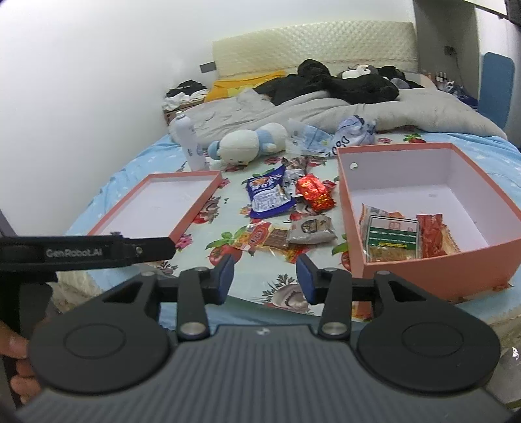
Horizontally in the photo, is the path from the blue packet seen at column 270, row 200 to the white bottle seen at column 183, row 132 to the right or to the left? Left.
Does the plush toy seen at column 241, row 146 measure less than 20 centimeters in width? Yes.
With respect to the picture, does the white bottle seen at column 183, row 132 head down or up to reach the blue packet seen at column 270, row 200? Down.
How do I get the white bottle seen at column 183, row 132 to the location of the plush toy seen at column 241, row 146? Answer in camera directions: left/right, up/down, forward/back. 16.8 centimeters right / 3.6 centimeters down / 4.8 centimeters forward.
